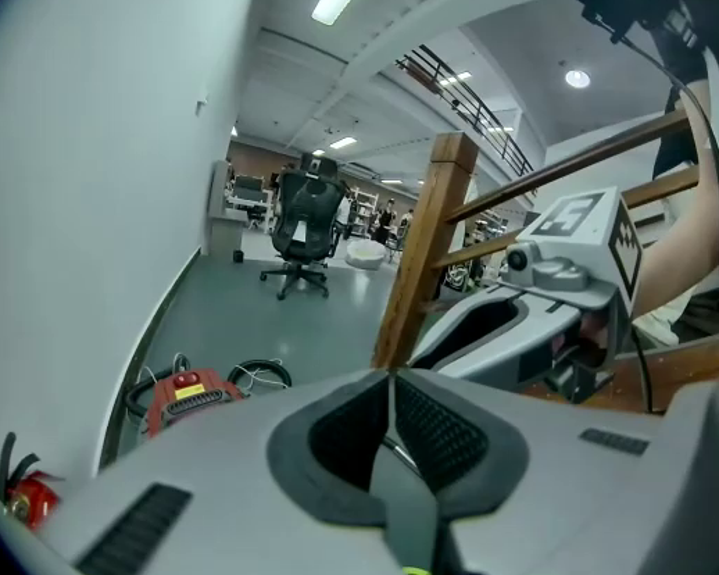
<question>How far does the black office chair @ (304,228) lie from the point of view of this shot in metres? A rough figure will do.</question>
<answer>1.7</answer>
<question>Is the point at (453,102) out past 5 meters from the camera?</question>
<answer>No</answer>
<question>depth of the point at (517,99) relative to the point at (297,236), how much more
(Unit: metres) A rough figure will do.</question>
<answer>1.3</answer>
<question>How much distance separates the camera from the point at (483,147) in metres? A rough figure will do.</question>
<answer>3.0</answer>
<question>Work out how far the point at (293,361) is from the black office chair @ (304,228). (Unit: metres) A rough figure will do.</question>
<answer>1.0</answer>
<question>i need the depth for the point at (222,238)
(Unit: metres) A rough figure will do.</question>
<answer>2.2</answer>
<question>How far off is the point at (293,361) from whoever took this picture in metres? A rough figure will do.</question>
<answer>1.1</answer>
